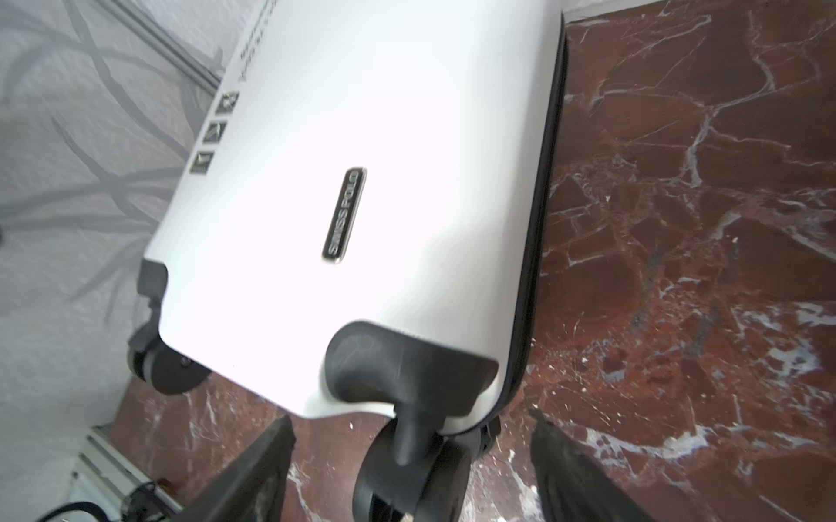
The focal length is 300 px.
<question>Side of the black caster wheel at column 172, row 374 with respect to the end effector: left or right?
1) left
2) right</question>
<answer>1)</answer>
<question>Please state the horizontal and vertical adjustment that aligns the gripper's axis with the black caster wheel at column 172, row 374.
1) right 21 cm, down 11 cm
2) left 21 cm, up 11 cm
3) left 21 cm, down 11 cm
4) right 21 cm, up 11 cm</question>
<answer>3)</answer>
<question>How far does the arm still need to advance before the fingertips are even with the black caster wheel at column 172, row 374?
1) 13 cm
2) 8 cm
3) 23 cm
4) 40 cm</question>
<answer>1)</answer>
